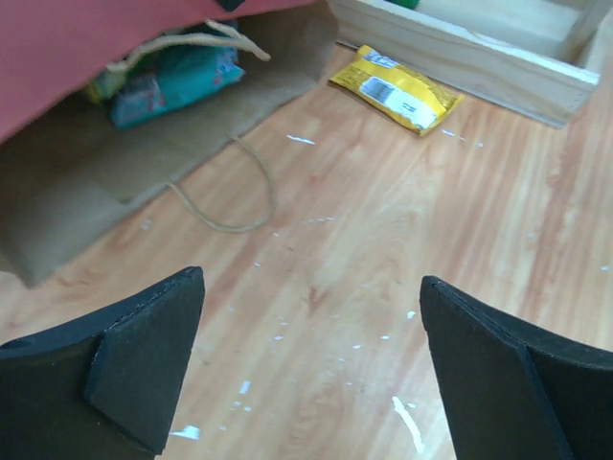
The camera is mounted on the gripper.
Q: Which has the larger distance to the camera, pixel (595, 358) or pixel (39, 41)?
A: pixel (39, 41)
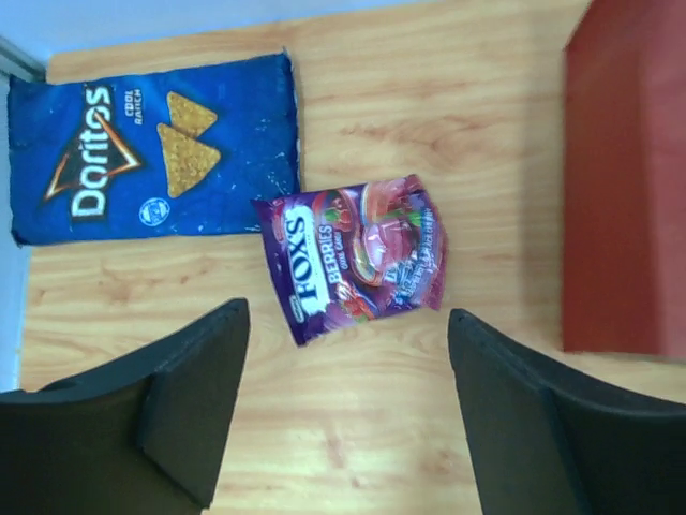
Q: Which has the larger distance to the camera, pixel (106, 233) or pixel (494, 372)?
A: pixel (106, 233)
